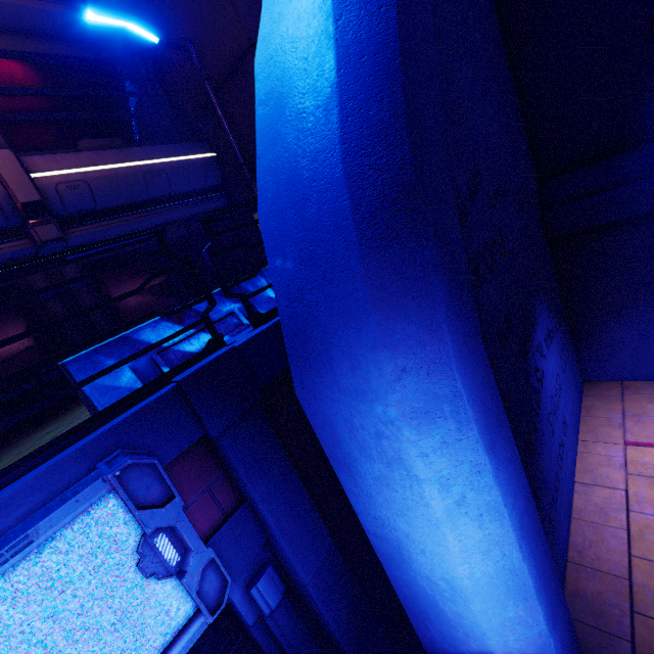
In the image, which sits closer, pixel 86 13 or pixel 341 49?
pixel 341 49

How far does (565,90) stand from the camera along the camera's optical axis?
19.0 ft

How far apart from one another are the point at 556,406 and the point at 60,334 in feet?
31.6

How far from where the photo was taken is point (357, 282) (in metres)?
2.06

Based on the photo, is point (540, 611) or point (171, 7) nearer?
point (540, 611)

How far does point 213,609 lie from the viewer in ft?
8.52

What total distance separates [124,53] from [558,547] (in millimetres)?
13913

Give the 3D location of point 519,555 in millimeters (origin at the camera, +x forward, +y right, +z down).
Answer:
(2428, 1430, 1696)

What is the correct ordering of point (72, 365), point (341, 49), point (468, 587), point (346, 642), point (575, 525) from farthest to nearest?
point (575, 525), point (346, 642), point (72, 365), point (468, 587), point (341, 49)

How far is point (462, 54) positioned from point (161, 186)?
7.11m

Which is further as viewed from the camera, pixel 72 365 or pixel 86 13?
pixel 86 13

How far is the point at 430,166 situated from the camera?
7.02 feet

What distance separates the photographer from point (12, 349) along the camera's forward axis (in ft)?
22.0

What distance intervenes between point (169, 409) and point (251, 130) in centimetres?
786

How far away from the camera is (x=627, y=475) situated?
516 cm

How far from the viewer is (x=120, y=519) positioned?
211 cm

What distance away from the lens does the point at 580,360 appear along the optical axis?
23.8 feet

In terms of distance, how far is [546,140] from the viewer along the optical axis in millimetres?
6254

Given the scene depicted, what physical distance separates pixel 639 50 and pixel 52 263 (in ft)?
27.4

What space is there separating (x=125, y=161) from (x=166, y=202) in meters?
1.22

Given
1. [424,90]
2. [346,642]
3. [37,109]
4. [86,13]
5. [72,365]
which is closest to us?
[424,90]

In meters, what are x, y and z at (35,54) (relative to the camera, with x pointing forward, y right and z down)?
(7.51, -6.70, -6.26)

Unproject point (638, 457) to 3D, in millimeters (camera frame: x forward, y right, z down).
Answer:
(5359, 5100, 2135)
